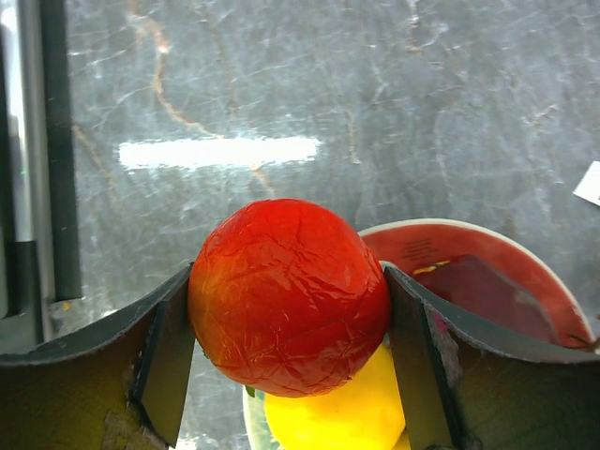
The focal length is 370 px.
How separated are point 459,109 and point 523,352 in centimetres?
20.7

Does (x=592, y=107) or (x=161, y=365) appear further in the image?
(x=592, y=107)

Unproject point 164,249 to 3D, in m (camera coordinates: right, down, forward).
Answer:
(-0.090, 0.016, 0.247)

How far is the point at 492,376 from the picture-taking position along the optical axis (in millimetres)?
66

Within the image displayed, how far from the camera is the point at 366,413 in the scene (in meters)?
0.173

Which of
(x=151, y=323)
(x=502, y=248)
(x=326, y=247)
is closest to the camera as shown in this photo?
(x=151, y=323)

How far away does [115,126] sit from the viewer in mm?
242

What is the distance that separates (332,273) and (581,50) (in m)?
0.243

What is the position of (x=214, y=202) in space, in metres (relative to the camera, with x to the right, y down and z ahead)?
(-0.056, -0.016, 0.244)

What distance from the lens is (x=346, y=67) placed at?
23.6cm

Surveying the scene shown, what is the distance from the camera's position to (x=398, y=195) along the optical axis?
0.789 ft

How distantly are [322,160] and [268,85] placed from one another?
0.060 m

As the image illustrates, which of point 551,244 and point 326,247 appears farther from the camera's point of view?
point 551,244

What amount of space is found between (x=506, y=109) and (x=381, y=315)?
0.619 ft

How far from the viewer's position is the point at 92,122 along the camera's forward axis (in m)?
0.242

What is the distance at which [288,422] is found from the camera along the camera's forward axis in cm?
18.1

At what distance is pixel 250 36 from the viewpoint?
0.236 metres
